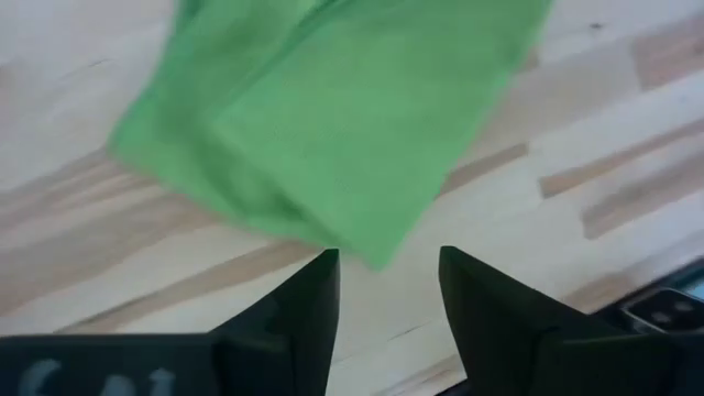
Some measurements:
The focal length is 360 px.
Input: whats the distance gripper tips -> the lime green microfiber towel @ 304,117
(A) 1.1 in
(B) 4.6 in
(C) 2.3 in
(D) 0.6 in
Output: (B) 4.6 in
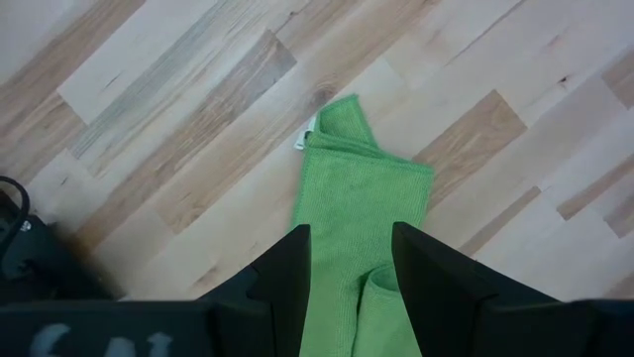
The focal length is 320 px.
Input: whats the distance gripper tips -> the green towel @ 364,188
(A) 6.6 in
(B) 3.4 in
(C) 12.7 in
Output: (A) 6.6 in
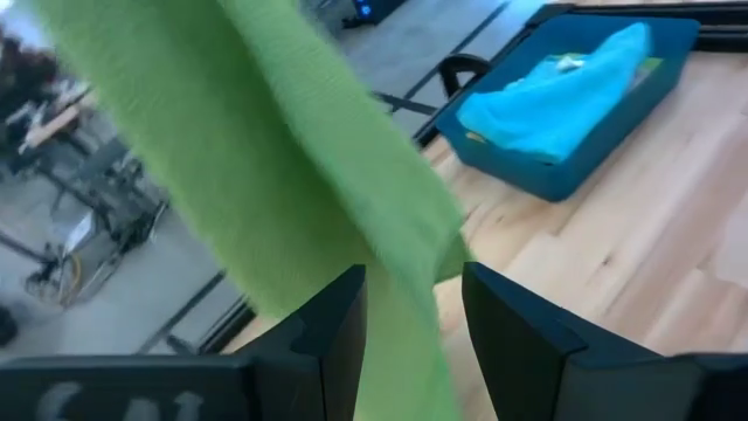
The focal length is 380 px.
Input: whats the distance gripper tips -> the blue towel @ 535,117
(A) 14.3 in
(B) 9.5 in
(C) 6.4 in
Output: (A) 14.3 in
